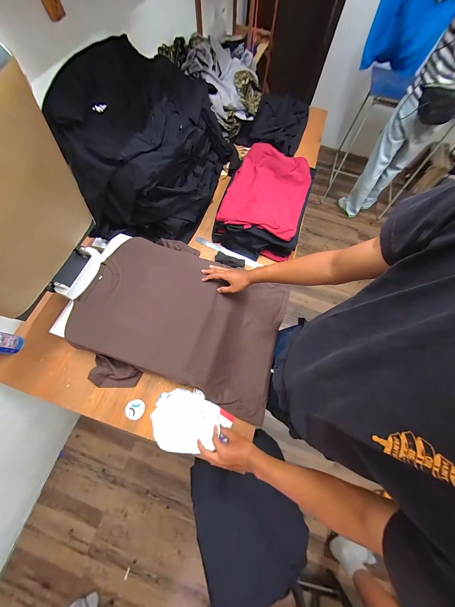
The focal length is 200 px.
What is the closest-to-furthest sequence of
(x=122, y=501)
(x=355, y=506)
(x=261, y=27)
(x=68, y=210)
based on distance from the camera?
(x=355, y=506) < (x=68, y=210) < (x=122, y=501) < (x=261, y=27)

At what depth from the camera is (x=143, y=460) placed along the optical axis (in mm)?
1237

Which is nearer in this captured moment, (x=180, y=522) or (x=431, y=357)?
(x=431, y=357)

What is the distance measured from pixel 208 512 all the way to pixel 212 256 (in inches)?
37.49

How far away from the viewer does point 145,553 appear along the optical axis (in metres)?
1.088

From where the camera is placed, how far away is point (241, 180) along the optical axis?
0.890 meters

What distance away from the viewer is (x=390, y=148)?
58.33 inches

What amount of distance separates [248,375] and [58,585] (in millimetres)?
1612

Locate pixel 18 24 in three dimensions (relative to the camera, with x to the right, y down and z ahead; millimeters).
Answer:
(-566, -754, 534)

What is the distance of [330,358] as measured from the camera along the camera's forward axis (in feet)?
1.145

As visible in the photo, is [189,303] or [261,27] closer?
[189,303]

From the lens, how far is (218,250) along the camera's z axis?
2.801 feet

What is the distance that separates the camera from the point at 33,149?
45.9cm

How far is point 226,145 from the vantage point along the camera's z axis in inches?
38.25

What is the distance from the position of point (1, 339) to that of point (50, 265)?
279 mm

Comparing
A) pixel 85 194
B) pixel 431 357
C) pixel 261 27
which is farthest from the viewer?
pixel 261 27

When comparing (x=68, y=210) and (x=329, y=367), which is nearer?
(x=329, y=367)

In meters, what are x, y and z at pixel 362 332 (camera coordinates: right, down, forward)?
(0.207, 0.045, 0.303)

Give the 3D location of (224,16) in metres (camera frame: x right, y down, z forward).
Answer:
(-0.020, -1.875, 1.289)

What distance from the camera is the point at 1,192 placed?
1.588ft

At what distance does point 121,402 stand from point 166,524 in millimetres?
1073

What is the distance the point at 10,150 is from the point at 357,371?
0.828 metres

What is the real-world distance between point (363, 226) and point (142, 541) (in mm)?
2946
